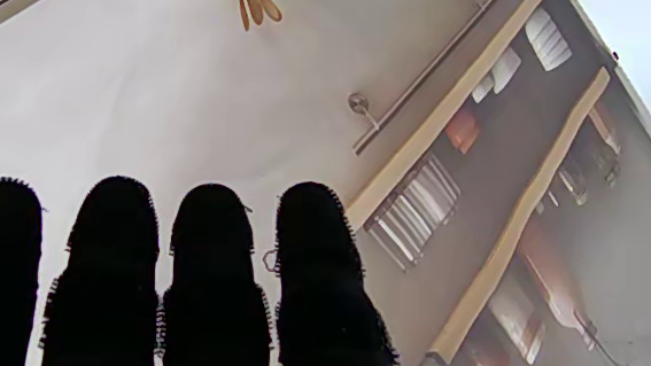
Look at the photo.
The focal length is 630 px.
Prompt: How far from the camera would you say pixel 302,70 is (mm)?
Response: 856 millimetres

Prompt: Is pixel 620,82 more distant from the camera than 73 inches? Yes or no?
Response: no

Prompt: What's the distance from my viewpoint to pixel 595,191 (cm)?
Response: 128.0 centimetres

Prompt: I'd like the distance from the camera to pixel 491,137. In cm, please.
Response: 109.9 centimetres

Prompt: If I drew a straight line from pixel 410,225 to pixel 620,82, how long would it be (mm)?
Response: 742 millimetres

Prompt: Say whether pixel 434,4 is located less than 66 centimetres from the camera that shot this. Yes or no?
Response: no

